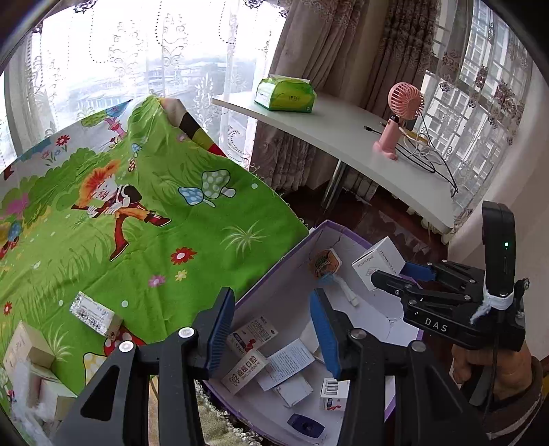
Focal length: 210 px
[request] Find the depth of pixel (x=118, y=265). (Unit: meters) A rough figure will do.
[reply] 0.25 m
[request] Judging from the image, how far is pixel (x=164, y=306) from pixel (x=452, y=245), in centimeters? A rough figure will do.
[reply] 171 cm
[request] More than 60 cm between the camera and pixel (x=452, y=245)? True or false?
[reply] true
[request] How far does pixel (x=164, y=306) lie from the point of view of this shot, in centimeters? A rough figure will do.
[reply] 22 cm
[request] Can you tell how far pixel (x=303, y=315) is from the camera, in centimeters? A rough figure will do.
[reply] 35 cm
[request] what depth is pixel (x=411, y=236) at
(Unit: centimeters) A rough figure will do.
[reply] 144 cm
